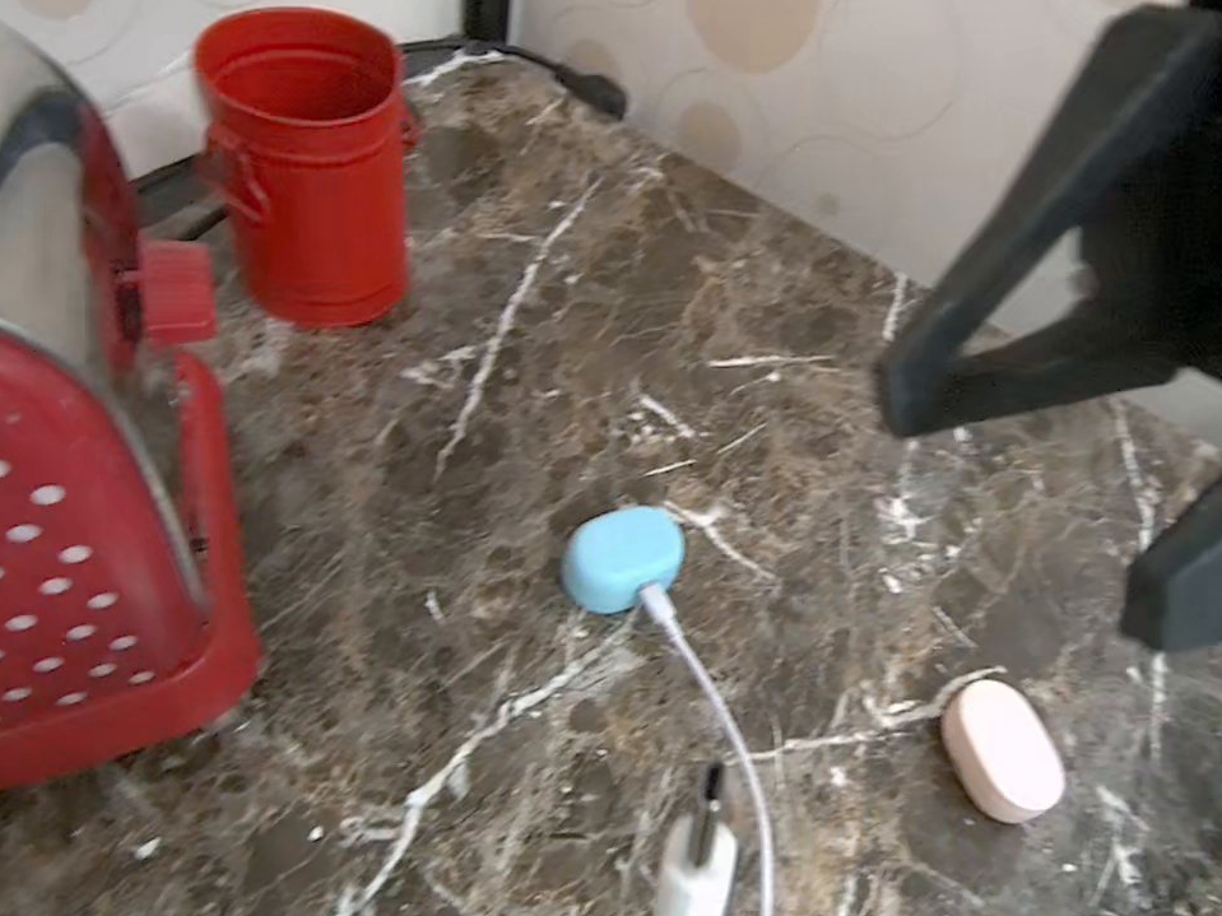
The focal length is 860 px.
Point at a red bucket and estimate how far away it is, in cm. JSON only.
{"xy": [300, 75], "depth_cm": 44.9}
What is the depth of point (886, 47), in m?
0.607
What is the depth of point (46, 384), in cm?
21.5
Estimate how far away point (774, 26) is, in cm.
63.2
